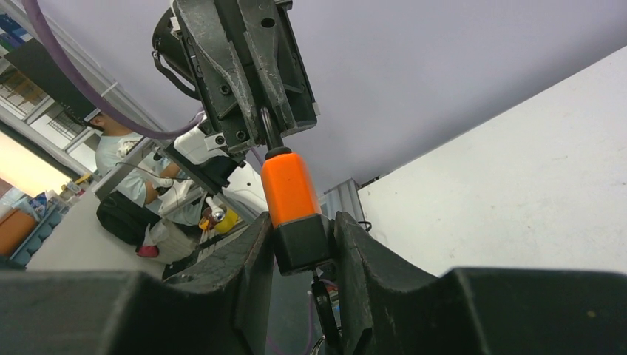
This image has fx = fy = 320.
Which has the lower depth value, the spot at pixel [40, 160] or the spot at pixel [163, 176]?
the spot at pixel [163, 176]
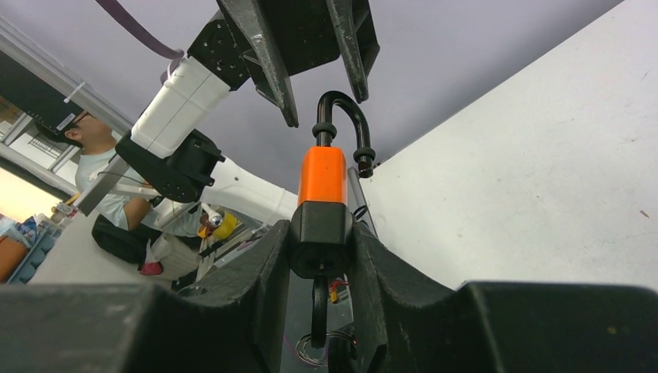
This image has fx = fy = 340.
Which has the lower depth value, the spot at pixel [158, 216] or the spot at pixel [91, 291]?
the spot at pixel [91, 291]
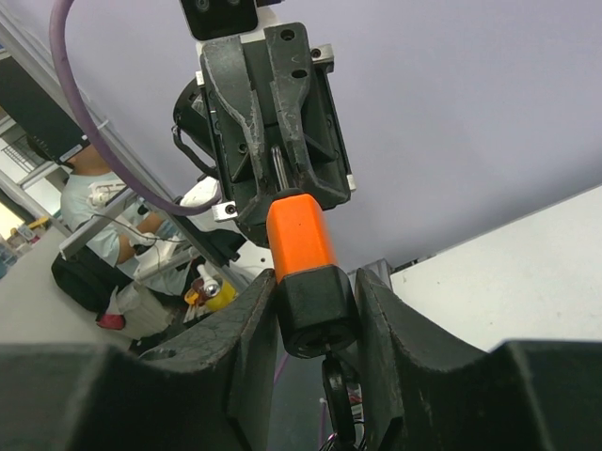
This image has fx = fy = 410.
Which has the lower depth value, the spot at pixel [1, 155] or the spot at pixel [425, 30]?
the spot at pixel [425, 30]
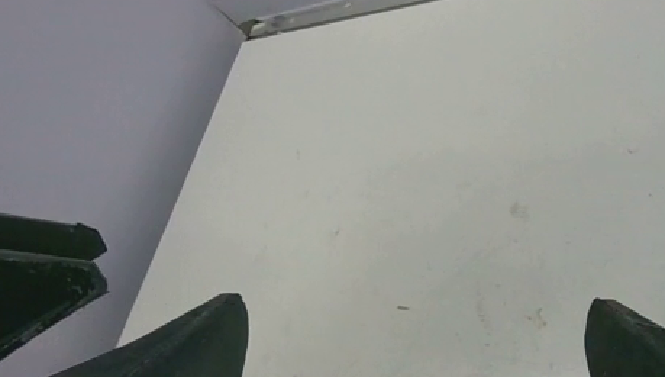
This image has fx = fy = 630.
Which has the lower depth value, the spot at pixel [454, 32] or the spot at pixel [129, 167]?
the spot at pixel [454, 32]
